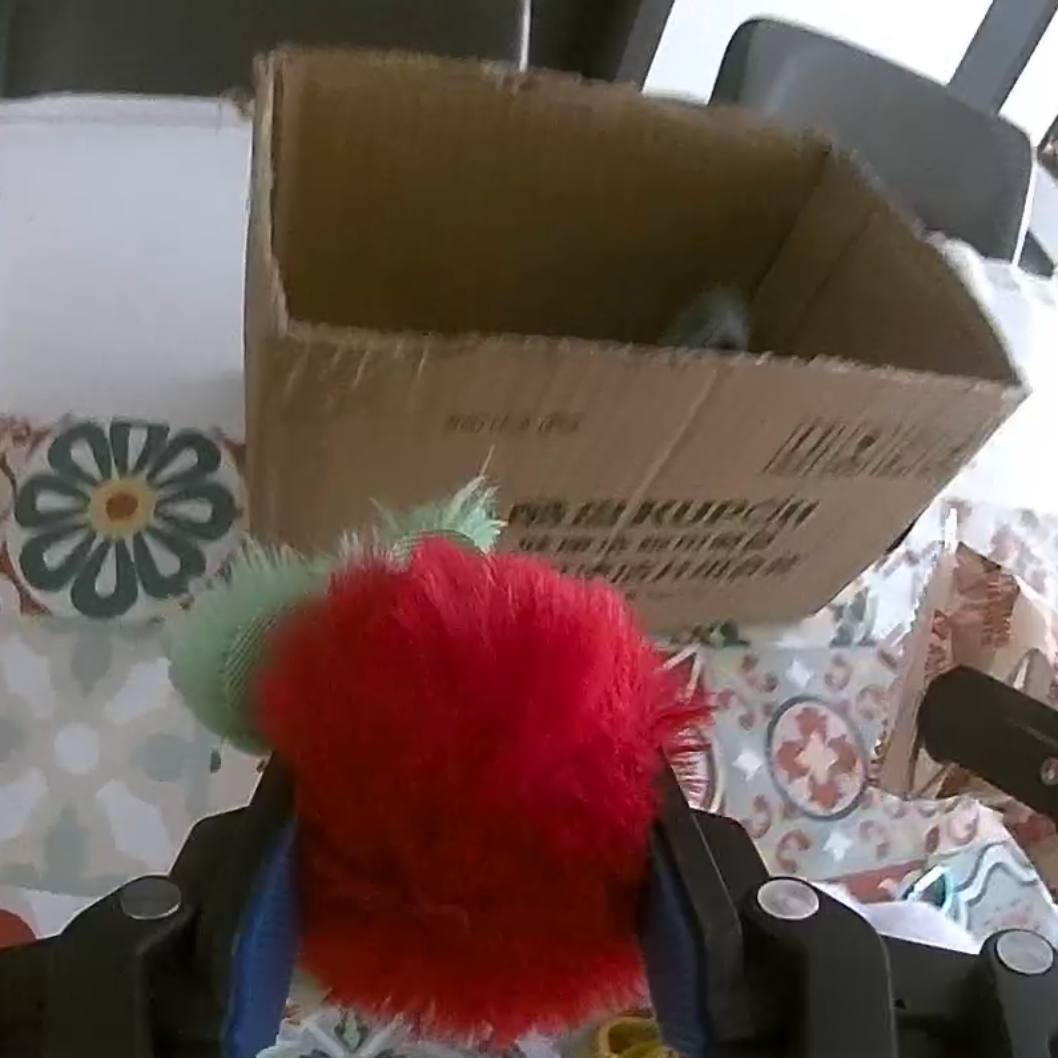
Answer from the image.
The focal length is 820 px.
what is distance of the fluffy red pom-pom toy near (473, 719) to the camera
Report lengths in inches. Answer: 3.6 inches.
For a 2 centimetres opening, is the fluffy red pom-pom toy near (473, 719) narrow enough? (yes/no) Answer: No.
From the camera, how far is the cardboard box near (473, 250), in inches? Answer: 12.4 inches.
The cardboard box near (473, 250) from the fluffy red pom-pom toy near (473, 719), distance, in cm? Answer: 26.2 centimetres.
